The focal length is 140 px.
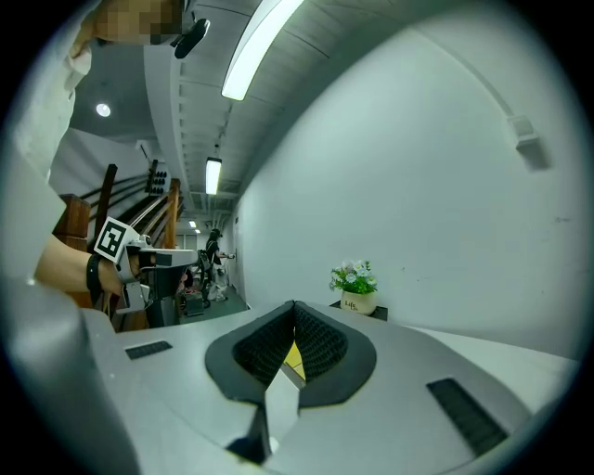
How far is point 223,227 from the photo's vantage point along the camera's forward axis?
4373mm

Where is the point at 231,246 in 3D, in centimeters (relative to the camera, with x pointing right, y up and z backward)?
(-181.2, -27.2, -365.4)

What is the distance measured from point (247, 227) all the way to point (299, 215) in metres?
1.513

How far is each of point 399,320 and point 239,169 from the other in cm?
295.6

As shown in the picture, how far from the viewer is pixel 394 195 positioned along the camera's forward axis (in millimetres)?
467

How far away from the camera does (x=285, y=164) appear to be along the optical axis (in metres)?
1.189

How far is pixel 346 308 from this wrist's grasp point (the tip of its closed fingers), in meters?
0.442

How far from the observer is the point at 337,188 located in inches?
27.92

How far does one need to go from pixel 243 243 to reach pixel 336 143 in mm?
2276

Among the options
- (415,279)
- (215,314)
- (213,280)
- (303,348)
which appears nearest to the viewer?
(303,348)

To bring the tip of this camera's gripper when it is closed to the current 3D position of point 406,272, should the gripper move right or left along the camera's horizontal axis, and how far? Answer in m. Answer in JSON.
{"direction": "right", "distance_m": 0.409}

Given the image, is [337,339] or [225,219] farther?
[225,219]

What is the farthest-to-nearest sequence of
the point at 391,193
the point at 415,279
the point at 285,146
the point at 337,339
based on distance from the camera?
the point at 285,146 → the point at 391,193 → the point at 415,279 → the point at 337,339

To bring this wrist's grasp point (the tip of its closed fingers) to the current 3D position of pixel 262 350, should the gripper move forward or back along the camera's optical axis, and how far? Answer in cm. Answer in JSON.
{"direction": "back", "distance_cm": 3.7}

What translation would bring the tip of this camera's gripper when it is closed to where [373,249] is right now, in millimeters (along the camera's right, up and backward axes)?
(328, 0, -441)

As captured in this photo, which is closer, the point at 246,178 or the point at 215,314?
the point at 215,314

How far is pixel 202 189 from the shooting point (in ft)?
9.787

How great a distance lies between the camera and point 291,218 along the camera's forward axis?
109.3cm

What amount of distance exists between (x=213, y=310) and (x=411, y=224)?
2.901 m

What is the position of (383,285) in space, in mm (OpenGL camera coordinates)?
(351, -199, -501)

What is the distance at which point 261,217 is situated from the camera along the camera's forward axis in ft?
5.524

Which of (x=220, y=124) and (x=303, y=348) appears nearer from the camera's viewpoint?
(x=303, y=348)

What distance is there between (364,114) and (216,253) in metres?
3.124

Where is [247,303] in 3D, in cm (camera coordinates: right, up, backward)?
(-90.8, -122.8, -233.0)

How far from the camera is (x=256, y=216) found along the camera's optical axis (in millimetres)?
1854

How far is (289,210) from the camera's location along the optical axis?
1.124 meters

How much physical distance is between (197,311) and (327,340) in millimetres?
2881
